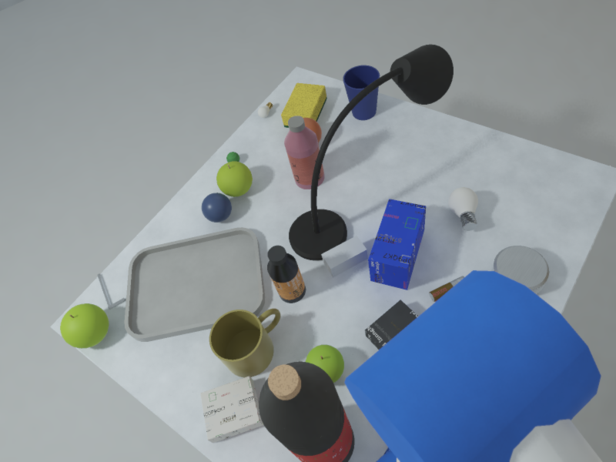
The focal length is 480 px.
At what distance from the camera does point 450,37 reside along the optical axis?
2.176 m

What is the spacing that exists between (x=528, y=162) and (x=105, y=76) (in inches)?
86.52

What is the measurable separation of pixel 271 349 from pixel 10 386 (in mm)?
1235

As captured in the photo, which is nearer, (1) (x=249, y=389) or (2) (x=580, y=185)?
(1) (x=249, y=389)

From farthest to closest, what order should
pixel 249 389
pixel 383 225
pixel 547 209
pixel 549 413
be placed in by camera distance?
1. pixel 547 209
2. pixel 383 225
3. pixel 249 389
4. pixel 549 413

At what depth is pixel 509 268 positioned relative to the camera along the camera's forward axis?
78.6 centimetres

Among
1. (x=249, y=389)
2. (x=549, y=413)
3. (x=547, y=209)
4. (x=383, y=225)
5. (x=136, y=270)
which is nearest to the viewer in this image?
(x=549, y=413)

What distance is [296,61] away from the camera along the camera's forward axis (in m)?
2.258

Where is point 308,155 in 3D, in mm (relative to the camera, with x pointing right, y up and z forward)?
(1, 142, 910)

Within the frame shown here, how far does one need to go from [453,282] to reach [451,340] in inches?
23.65

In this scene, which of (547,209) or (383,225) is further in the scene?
(547,209)

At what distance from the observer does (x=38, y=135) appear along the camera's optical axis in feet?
7.429

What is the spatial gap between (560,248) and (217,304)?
61.0 centimetres

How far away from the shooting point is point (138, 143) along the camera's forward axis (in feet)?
6.957

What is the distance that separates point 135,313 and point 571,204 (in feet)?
2.707

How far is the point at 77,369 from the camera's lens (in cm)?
156.2

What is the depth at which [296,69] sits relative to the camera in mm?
1211

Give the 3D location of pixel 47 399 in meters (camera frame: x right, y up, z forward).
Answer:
(-0.826, -0.533, 1.521)

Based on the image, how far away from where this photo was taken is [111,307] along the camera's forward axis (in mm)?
904

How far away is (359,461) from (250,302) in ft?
1.046

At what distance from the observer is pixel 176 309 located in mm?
881

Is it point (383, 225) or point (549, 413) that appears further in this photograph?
point (383, 225)

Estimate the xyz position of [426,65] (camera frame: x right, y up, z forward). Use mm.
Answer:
(199, 277, 802)
